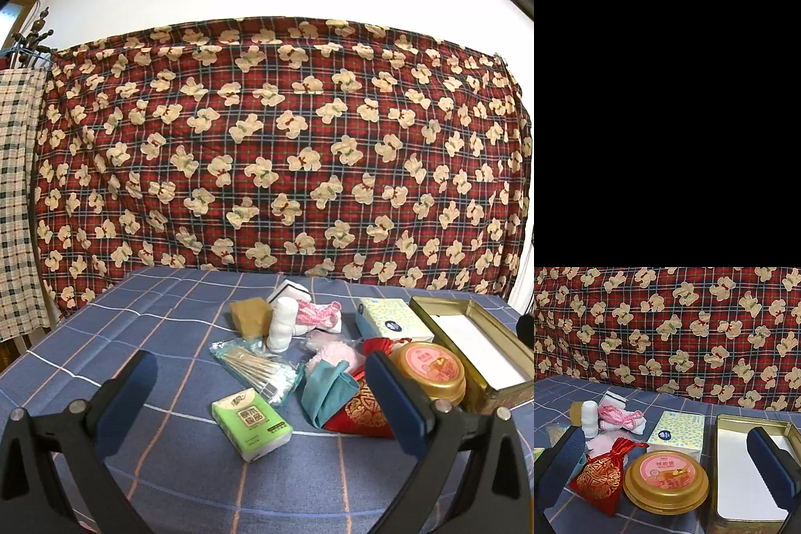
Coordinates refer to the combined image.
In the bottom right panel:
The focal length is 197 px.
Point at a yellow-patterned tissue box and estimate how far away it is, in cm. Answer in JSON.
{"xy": [679, 434], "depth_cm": 33.2}
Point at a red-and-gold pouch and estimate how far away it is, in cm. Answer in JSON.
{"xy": [601, 477], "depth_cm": 22.4}
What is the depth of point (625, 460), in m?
0.287
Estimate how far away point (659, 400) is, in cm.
60.6
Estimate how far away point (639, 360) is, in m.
0.637
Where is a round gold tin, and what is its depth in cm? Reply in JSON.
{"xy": [666, 480], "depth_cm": 22.3}
